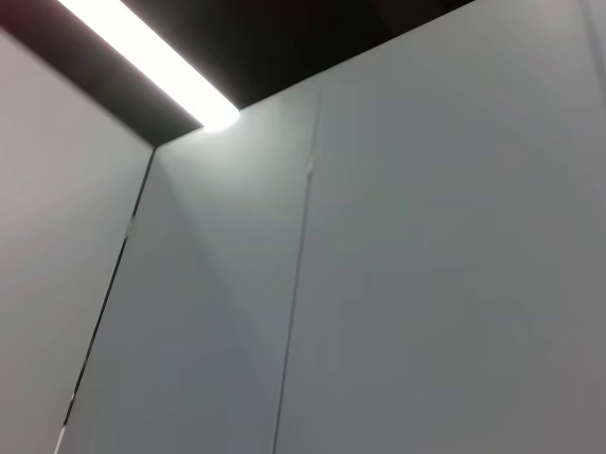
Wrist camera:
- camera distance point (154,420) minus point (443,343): 8.4 in.
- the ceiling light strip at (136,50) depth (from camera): 39.2 in.
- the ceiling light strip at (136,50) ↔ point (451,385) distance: 27.3 in.
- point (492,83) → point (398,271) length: 10.2 in.
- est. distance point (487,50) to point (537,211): 10.2 in.
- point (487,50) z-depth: 32.2 in.
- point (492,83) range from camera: 31.0 in.
